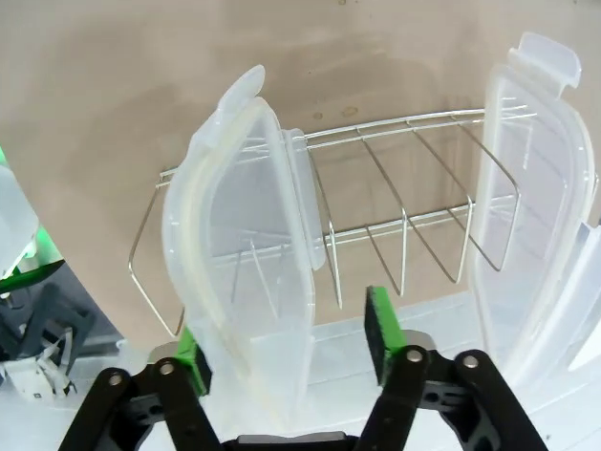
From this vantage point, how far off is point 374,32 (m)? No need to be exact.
roughly 0.20m

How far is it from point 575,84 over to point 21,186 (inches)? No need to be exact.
roughly 15in

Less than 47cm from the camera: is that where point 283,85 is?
yes

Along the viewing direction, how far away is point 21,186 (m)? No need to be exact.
roughly 0.23m

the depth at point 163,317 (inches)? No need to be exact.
roughly 13in

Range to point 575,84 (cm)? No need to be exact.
roughly 10cm

